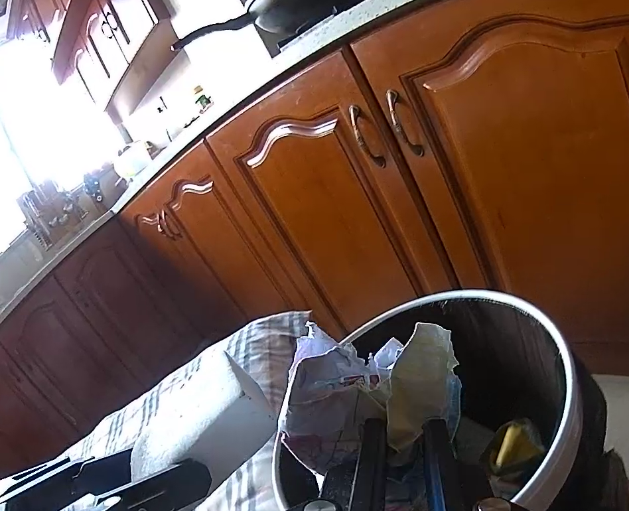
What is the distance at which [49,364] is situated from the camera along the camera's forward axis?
4.411ft

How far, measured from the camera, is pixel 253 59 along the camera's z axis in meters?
1.078

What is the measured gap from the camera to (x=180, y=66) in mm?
1674

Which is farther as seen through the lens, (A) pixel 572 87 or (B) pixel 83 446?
(B) pixel 83 446

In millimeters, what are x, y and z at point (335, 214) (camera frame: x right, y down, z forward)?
(39, -80, 799)

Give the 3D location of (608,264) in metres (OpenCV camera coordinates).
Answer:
(0.428, -0.002, 0.490)

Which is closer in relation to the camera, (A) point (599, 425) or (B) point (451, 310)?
(A) point (599, 425)

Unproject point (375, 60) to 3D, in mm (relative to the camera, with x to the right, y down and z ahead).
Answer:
(74, -290, 549)

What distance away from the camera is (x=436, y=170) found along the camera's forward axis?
1.968 ft

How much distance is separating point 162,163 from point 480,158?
0.854m

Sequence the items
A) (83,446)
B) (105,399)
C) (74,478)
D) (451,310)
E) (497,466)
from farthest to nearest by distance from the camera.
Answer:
(105,399) → (83,446) → (451,310) → (497,466) → (74,478)

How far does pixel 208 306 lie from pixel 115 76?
1.085 metres

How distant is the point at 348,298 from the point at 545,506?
0.808 metres

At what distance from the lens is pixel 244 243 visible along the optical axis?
107.4 cm

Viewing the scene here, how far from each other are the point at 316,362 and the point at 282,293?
1004 millimetres

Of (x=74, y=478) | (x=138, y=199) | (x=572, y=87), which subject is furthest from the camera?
(x=138, y=199)

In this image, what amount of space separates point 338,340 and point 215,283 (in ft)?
1.618

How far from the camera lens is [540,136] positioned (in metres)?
0.463

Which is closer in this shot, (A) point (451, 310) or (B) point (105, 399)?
(A) point (451, 310)

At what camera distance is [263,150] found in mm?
811

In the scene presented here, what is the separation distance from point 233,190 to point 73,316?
3.237 ft

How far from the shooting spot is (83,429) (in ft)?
4.539

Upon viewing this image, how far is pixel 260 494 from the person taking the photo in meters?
0.241
